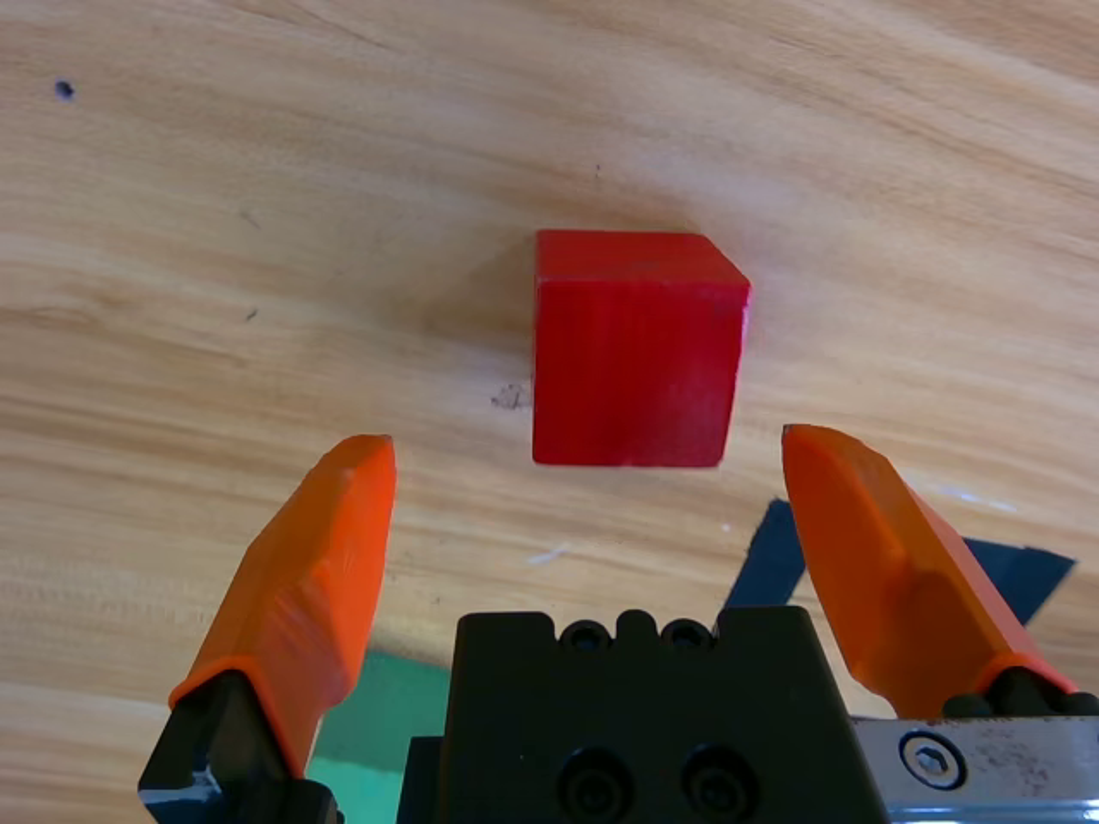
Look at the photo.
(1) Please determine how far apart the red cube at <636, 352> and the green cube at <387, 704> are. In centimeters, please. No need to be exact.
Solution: 14cm
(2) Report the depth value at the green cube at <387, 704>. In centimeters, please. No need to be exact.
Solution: 21cm
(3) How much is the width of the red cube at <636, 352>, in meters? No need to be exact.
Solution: 0.04m
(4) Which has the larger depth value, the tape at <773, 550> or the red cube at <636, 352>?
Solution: The tape
